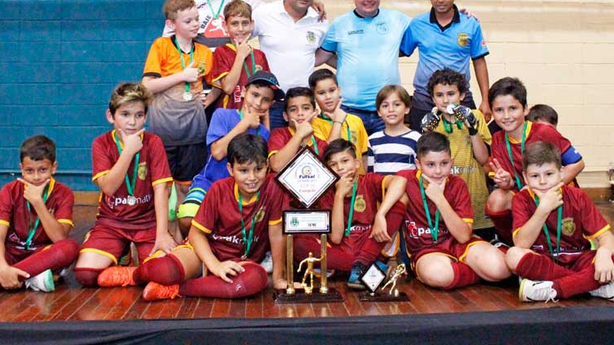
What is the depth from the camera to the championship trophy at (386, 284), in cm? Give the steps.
Edges: (359, 297), (408, 297)
Actual size across the line of sight ≈ 23.5 cm
Apparent size = 408 - 359 = 49 px
Focal length ≈ 600 px
Depth = focal length * actual size / apparent size = 600 * 23.5 / 49 = 287.8 cm
